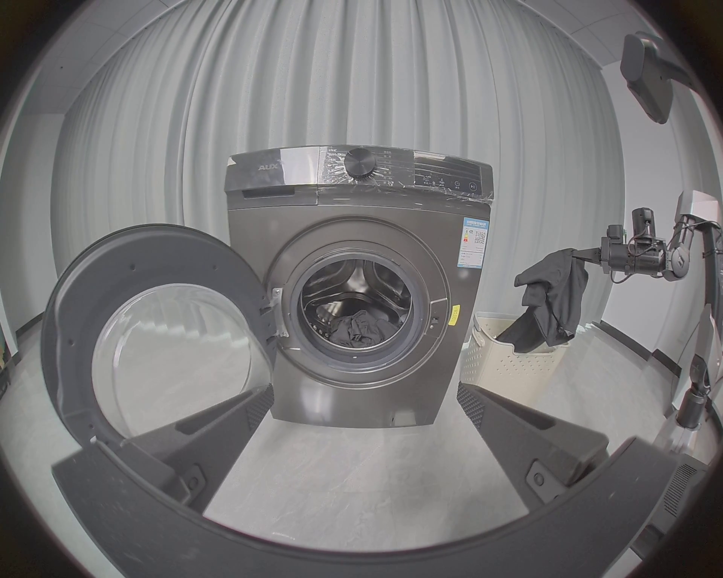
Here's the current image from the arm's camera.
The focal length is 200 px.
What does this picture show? A fisheye view of a front-loading washing machine with its door open and dark fabric inside, while a robot arm on the right holds dark cloth over a light-coloured basket.
Can you tell how far pixel (x=308, y=166) is from the camera, in mm? 343
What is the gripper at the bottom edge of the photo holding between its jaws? The gripper's jaws are open and holding nothing.
Along the viewing direction, how far away is the drum at (x=354, y=302), in mm? 769
How far do you reckon pixel (x=303, y=406) is from the drum at (x=354, y=302), in mm? 420
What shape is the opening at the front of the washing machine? The opening is round.
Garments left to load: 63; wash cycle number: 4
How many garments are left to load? There are 63 garments left to load.
